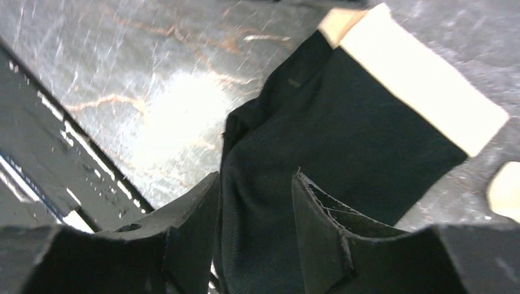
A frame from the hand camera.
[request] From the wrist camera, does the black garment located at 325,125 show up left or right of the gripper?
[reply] Right.
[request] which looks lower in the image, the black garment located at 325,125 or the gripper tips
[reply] The gripper tips.
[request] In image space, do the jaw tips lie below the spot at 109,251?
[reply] No.
